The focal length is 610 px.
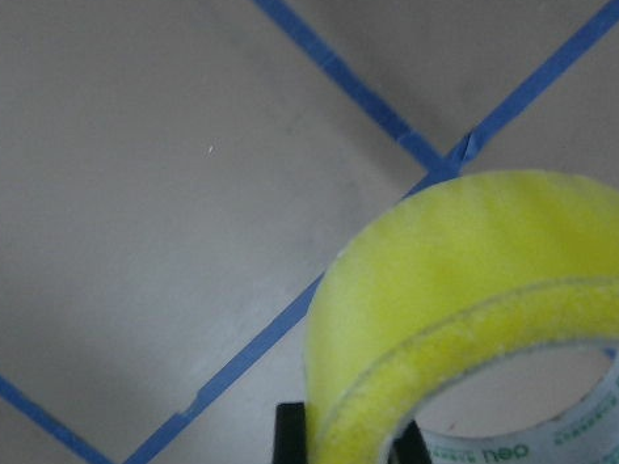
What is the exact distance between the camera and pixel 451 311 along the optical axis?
0.116 m

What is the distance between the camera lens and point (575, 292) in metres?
0.114

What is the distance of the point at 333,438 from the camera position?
127mm

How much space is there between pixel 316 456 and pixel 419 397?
0.027 m

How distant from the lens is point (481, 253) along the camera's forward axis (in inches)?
4.89

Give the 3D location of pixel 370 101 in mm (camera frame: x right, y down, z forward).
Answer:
(29, -61, 284)

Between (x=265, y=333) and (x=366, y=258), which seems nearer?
(x=366, y=258)

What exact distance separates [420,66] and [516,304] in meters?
0.189

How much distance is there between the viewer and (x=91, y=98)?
0.281m

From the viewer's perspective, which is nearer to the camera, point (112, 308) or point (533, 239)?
point (533, 239)

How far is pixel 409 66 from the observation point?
0.918 ft

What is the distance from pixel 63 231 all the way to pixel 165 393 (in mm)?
102

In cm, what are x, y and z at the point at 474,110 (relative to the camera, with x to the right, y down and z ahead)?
(7.8, -5.7, 28.6)

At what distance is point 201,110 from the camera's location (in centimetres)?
28.3

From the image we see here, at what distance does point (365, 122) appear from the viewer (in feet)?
0.941

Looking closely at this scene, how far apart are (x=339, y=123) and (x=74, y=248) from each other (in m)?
0.145

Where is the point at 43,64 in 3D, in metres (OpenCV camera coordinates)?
(-0.122, -0.077, 0.276)

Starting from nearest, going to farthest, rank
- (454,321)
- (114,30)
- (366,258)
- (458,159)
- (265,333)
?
1. (454,321)
2. (366,258)
3. (114,30)
4. (458,159)
5. (265,333)

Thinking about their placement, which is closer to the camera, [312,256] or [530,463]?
[530,463]

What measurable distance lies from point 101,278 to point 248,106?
115 millimetres

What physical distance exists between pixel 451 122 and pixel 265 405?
17.7cm

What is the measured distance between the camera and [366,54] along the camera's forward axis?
0.912 ft

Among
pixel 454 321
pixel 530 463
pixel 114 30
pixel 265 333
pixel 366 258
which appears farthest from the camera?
pixel 265 333
